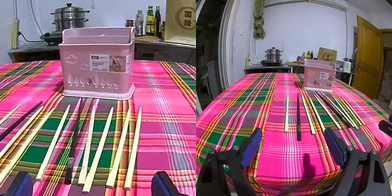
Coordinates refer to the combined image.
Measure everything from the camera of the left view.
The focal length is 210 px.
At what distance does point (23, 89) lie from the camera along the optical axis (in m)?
0.498

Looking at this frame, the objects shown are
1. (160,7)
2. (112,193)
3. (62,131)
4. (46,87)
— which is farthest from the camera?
(160,7)

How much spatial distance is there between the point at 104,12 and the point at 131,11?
8.97 inches

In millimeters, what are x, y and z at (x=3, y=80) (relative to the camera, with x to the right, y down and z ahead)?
(-288, -60, 597)

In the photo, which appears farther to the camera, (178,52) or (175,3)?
(178,52)

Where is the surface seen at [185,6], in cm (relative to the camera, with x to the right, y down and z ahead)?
(54.3, -58.5, 113.8)

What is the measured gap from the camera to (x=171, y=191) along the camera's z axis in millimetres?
88

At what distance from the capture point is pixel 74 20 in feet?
4.853

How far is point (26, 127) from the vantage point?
1.036 ft

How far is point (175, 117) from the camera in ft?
1.091

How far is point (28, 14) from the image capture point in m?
1.638

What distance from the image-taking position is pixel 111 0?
64.85 inches

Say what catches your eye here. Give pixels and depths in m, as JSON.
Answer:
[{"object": "basket", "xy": [97, 71], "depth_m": 0.405}]

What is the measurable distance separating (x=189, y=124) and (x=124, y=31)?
24.9 cm

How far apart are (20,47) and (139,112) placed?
1.432 m

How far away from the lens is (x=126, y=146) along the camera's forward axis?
260 millimetres

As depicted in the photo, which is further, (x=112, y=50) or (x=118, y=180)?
(x=112, y=50)

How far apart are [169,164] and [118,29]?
32.5 cm
